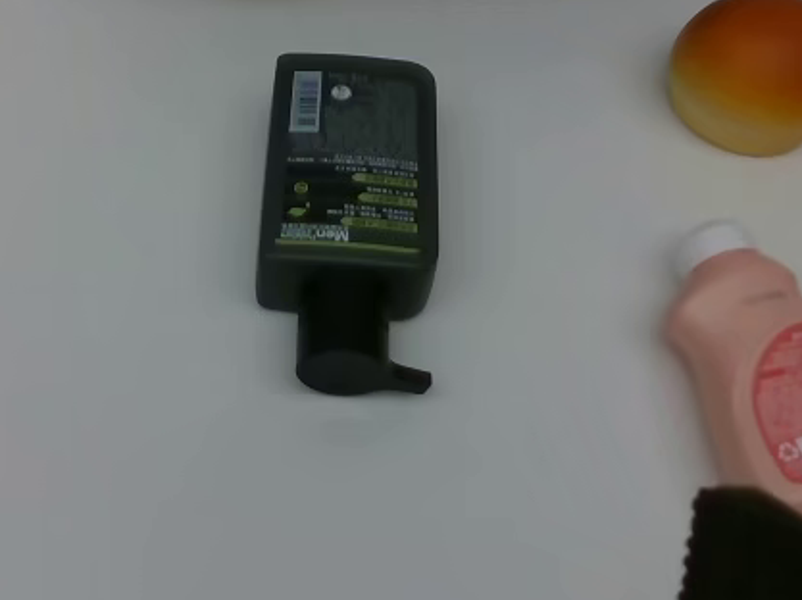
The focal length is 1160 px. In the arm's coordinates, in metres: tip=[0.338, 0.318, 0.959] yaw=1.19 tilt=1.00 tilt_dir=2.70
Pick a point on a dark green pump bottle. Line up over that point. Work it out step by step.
Dark green pump bottle: at (349, 187)
Going straight down, the gripper lands: below the image
Offset right in the image ~ 0.038 m
Offset up in the image ~ 0.209 m
Image right, in the arm's axes = (cos(yaw), sin(yaw)) = (cos(1.19), sin(1.19)) = (0.372, 0.928)
Image up, in the arm's axes = (-sin(yaw), cos(yaw)) = (-0.928, 0.372)
Move = offset right * image right + offset up * image up = 0.038 * (0.372, 0.928) + 0.209 * (-0.928, 0.372) = (-0.180, 0.113) m
Target = tip + move = (0.338, 0.318) + (-0.180, 0.113) = (0.158, 0.431) m
Length of the move = sqrt((-0.180)**2 + 0.113**2) = 0.213 m
Lined up to begin with (within 0.02 m)? 0.213 >= 0.02, so no
